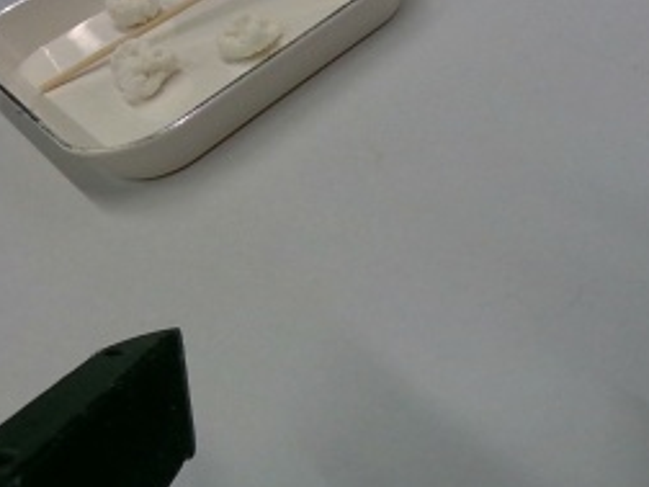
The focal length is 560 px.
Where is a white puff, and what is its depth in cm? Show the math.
Pixel: (142, 63)
Edge pixels: (119, 87), (159, 47)
Apparent size = √((159 − 119)² + (87 − 47)²) = 57 px
Real size ≈ 2.1 cm
Depth = focal length × real size / apparent size = 560 × 2.1 / 57 = 20.6 cm
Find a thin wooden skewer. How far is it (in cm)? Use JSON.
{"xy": [81, 68], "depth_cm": 23.6}
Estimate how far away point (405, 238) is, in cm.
15.3
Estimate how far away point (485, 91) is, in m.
0.183
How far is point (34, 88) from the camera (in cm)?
23.4
